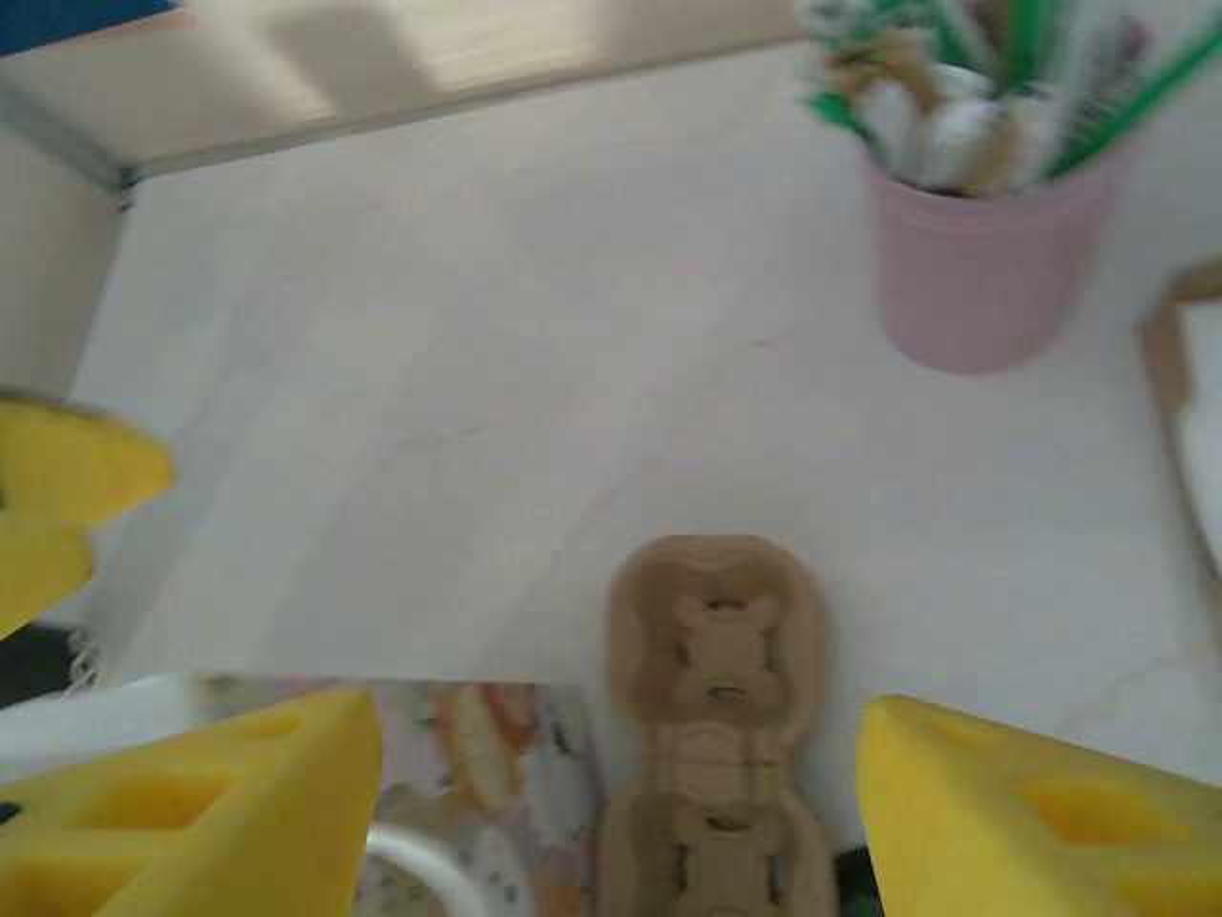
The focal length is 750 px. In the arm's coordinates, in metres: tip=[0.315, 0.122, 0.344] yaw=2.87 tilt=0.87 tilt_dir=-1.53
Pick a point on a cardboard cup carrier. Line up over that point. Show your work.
Cardboard cup carrier: at (716, 640)
Going straight down, the gripper lands at: (834, 731)
Gap right in the image ~ -0.055 m
Gap up in the image ~ 0.046 m
Image right, in the arm's axes = (cos(yaw), sin(yaw)) = (cos(2.87), sin(2.87)) = (-0.963, 0.268)
Image up, in the arm's axes = (-sin(yaw), cos(yaw)) = (-0.268, -0.963)
Move = gap right * image right + gap up * image up = -0.055 * (-0.963, 0.268) + 0.046 * (-0.268, -0.963) = (0.041, -0.059) m
Goal = tip + move = (0.315, 0.122) + (0.041, -0.059) = (0.356, 0.063) m
Distance to move = sqrt(0.041**2 + (-0.059)**2) = 0.072 m
Lined up to begin with (within 0.02 m)? 0.072 >= 0.02, so no
